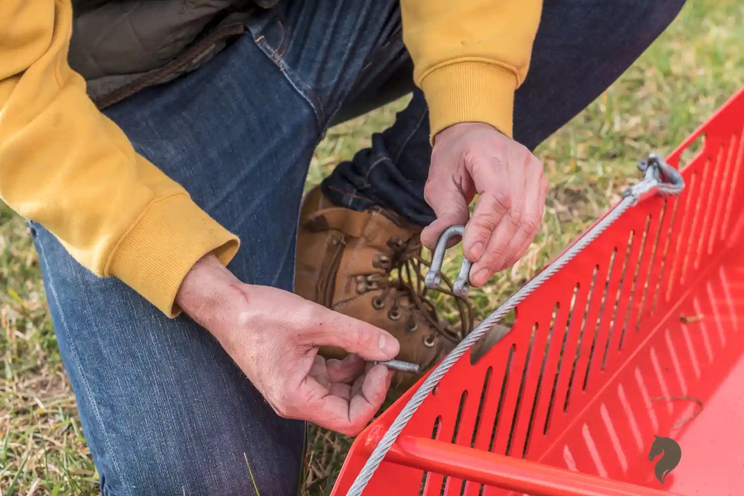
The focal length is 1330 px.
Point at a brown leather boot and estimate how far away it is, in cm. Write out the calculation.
Position in the image: (377, 279)
Endpoints: (302, 212), (477, 358)
Size in the image = √((477 - 302)² + (358 - 212)²) = 228 px
Real size ≈ 17.0 cm
Depth = focal length · real size / size in the image = 1330 · 17.0 / 228 = 99.2 cm
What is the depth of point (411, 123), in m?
1.01
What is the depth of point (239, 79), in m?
0.96
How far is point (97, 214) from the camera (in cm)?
78.3
